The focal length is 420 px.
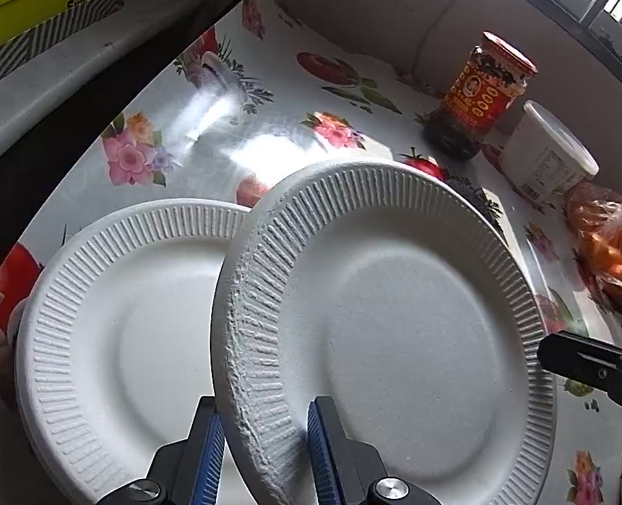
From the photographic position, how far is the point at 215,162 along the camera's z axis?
271mm

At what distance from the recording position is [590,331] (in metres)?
0.351

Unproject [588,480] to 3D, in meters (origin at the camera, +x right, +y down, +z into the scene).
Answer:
(0.220, 0.162, 0.235)

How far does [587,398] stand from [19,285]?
41.0cm

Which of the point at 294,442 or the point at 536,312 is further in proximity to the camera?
the point at 536,312

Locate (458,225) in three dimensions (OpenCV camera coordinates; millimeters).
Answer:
(73, -15, 198)

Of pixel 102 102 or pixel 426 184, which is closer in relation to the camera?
pixel 426 184

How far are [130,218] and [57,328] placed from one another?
0.222ft

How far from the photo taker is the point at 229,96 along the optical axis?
326 millimetres

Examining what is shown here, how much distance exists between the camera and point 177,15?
0.454 meters

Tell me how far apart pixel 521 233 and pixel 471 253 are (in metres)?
0.238

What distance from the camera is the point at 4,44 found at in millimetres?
233

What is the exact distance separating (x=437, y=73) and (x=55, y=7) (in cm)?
50.5

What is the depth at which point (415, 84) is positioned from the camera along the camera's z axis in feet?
1.766

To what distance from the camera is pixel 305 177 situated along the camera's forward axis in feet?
0.507

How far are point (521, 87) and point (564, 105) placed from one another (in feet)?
0.952

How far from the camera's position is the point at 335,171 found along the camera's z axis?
0.163 meters

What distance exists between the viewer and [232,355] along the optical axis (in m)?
0.114

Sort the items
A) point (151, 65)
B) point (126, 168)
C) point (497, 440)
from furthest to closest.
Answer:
point (151, 65) > point (126, 168) > point (497, 440)

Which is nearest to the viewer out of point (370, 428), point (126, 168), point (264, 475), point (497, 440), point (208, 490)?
point (208, 490)

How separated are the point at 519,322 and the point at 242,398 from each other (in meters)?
0.152

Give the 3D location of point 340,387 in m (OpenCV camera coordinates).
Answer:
(0.011, 0.046, 0.139)

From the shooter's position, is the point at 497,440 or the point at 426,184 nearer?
the point at 497,440
